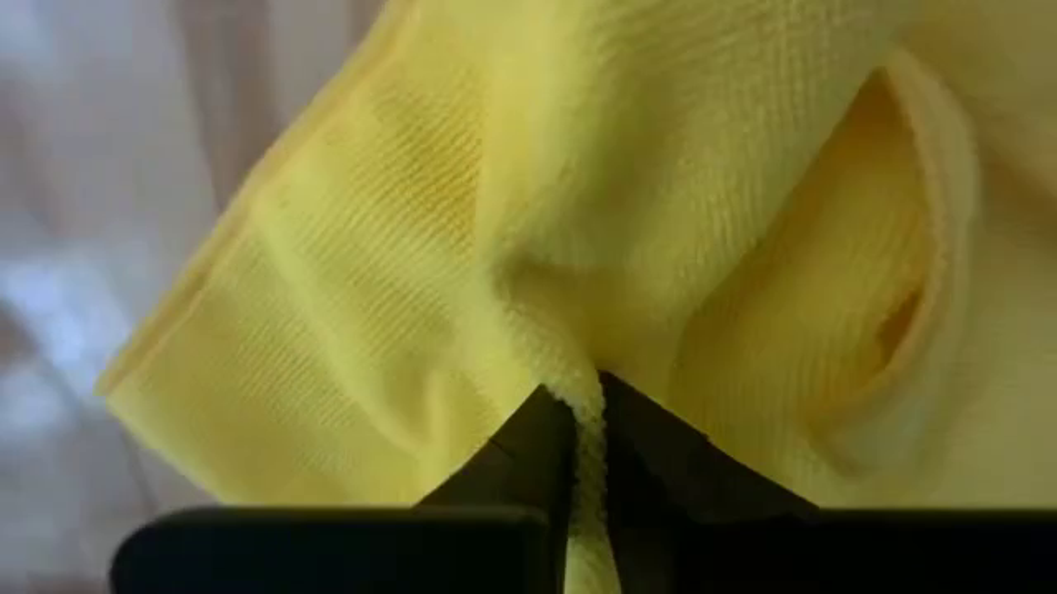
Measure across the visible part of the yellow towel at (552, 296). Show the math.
True size ~ 18.8 cm
Opposite edges: (169, 296), (963, 296)
Size in pixels = 963 - 169 = 794 px
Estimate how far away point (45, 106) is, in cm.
13.3
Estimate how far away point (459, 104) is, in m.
0.105
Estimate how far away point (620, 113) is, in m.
0.086
